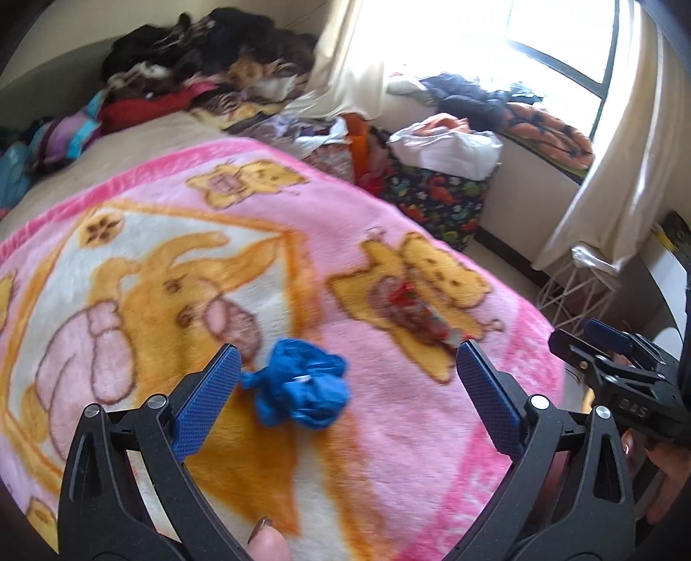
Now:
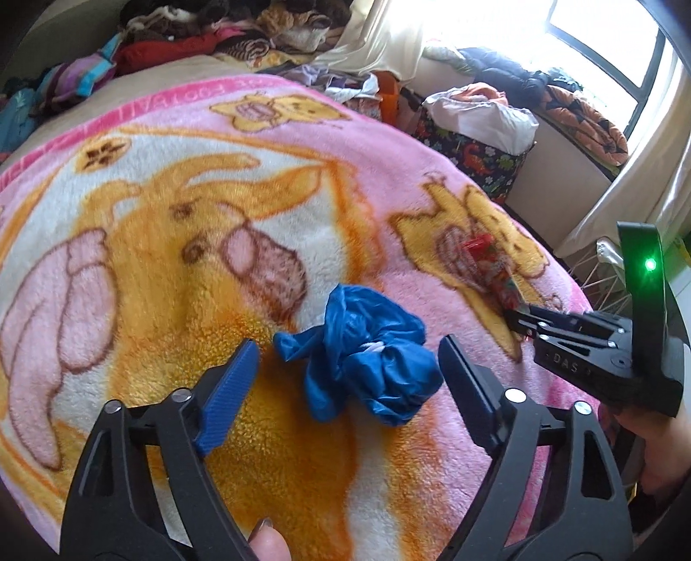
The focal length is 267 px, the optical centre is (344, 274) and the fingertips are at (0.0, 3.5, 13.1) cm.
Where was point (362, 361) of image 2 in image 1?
[290, 387]
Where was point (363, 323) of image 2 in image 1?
[296, 363]
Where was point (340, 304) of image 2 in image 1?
[278, 352]
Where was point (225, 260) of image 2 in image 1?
[206, 325]
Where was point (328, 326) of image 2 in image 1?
[270, 366]
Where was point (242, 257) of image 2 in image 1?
[218, 322]
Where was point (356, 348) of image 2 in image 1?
[288, 379]
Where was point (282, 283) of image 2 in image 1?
[245, 339]
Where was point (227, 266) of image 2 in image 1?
[208, 329]
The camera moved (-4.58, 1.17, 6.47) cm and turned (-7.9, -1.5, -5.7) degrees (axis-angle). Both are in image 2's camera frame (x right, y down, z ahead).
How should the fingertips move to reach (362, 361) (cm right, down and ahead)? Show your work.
Match in image 1: (290, 387)
Lens distortion: too large to triangulate
Depth: about 10.3 cm
Right of the camera = (x - centre x) * depth / focal length = (362 - 344) * 10.3 / 267 = 0.7 cm
Down from the camera = (y - centre y) * depth / focal length = (361 - 274) * 10.3 / 267 = 3.4 cm
From the fingertips = (right, down, depth) - fingertips = (0.7, 3.4, 10.3) - (0.0, 3.5, 13.1) = (0.7, -0.1, -2.8) cm
Between the fingers? maybe
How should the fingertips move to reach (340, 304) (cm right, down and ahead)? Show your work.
Match in image 1: (278, 352)
Lens distortion: too large to triangulate
Depth: about 12.4 cm
Right of the camera = (x - centre x) * depth / focal length = (340 - 344) * 12.4 / 267 = -0.2 cm
Down from the camera = (y - centre y) * depth / focal length = (304 - 274) * 12.4 / 267 = 1.4 cm
From the fingertips = (right, down, depth) - fingertips = (-0.2, 1.4, 12.4) - (0.0, 3.5, 13.1) = (-0.2, -2.1, -0.7) cm
Between the fingers? no
